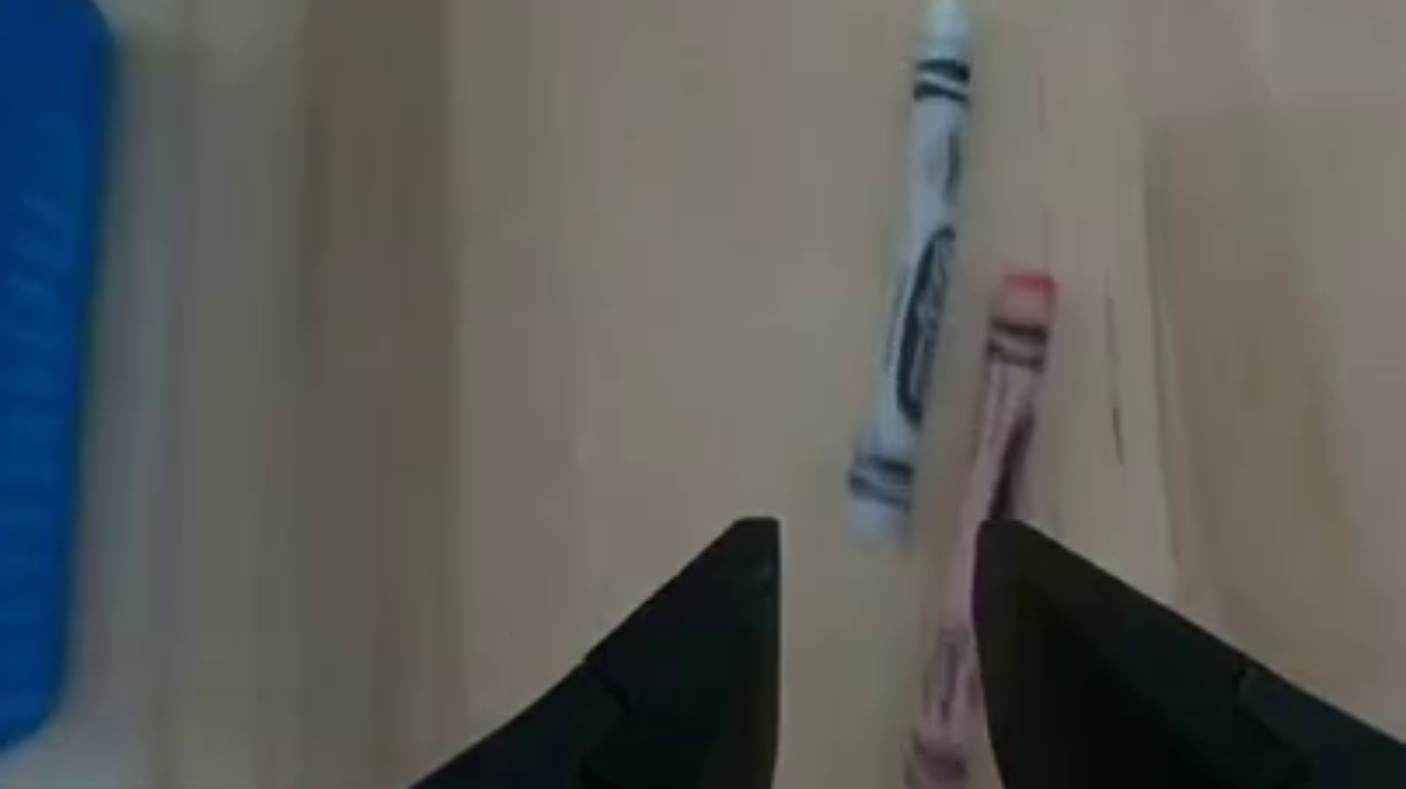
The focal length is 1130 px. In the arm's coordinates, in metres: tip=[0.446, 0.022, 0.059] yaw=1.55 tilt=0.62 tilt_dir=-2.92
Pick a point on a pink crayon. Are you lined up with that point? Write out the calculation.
Pink crayon: at (947, 731)
Where the gripper would land, going straight down: (934, 603)
Error right in the picture ≈ 0.001 m
Error up in the picture ≈ -0.018 m
Picture right, in the arm's axes = (cos(yaw), sin(yaw)) = (cos(1.55), sin(1.55)) = (0.021, 1.000)
Picture up, in the arm's axes = (-sin(yaw), cos(yaw)) = (-1.000, 0.021)
Move = error right × picture right + error up × picture up = 0.001 × (0.021, 1.000) + (-0.018) × (-1.000, 0.021) = (0.018, 0.001) m
Goal = tip + move = (0.446, 0.022) + (0.018, 0.001) = (0.464, 0.023) m
Length of the move = √(0.018² + 0.001²) = 0.018 m
Lined up (within 0.02 m)? 0.018 < 0.02, so yes
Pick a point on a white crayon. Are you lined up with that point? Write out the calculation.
White crayon: at (940, 71)
Where the gripper would land, going straight down: (934, 603)
Error right in the picture ≈ 0.003 m
Error up in the picture ≈ 0.080 m
Picture right, in the arm's axes = (cos(yaw), sin(yaw)) = (cos(1.55), sin(1.55)) = (0.021, 1.000)
Picture up, in the arm's axes = (-sin(yaw), cos(yaw)) = (-1.000, 0.021)
Move = error right × picture right + error up × picture up = 0.003 × (0.021, 1.000) + 0.080 × (-1.000, 0.021) = (-0.080, 0.005) m
Goal = tip + move = (0.446, 0.022) + (-0.080, 0.005) = (0.366, 0.027) m
Length of the move = √((-0.080)² + 0.005²) = 0.080 m
Lined up (within 0.02 m)? 0.080 ≥ 0.02, so no
